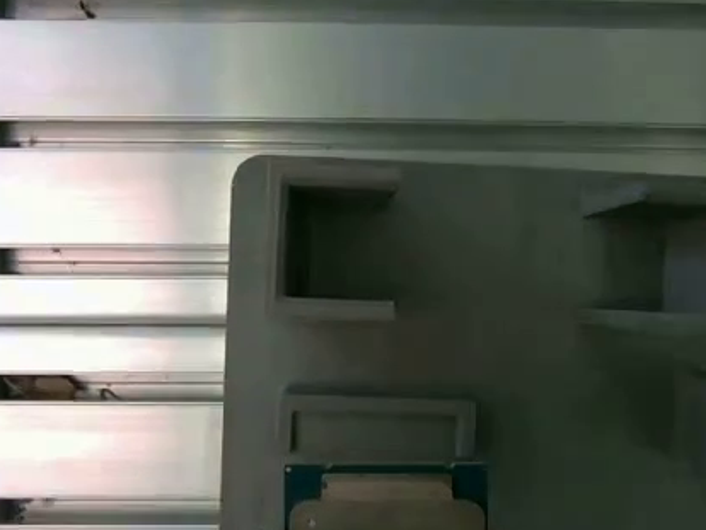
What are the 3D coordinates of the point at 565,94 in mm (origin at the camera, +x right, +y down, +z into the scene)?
(67, -54, 218)

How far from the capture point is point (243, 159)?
21.2 centimetres

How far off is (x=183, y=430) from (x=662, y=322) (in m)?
0.143

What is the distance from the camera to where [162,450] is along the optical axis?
0.690ft

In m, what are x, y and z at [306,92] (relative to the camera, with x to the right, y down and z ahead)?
(-0.015, -0.054, 0.215)

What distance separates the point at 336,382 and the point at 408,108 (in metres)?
0.089

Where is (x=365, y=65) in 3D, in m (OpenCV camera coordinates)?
(0.004, -0.062, 0.216)

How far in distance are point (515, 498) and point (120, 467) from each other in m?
0.125

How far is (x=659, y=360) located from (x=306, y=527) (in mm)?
130

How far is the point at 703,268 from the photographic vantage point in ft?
0.619

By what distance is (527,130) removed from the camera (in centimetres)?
21.8

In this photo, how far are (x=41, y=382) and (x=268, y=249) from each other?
10.0 centimetres

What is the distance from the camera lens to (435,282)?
20.8 centimetres

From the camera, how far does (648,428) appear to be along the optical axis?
210mm

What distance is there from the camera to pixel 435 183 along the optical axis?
209 mm

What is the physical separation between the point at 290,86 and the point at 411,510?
13.4 centimetres

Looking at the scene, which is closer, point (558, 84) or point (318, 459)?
point (318, 459)

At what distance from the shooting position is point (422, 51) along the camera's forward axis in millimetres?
216

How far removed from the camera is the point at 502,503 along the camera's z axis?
0.208m
